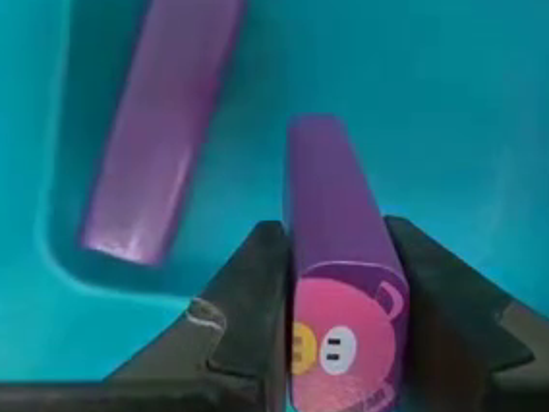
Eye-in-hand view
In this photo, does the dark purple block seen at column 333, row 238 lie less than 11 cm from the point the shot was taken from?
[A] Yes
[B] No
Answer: [A]
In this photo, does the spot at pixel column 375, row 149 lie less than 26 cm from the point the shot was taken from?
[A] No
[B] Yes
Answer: [B]
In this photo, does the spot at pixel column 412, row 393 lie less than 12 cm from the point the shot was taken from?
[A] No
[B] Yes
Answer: [B]
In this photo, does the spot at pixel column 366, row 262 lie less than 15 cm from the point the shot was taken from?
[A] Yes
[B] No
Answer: [A]
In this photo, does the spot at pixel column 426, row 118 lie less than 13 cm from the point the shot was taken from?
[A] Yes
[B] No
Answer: [B]
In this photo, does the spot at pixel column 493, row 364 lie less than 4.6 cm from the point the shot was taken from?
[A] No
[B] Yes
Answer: [A]
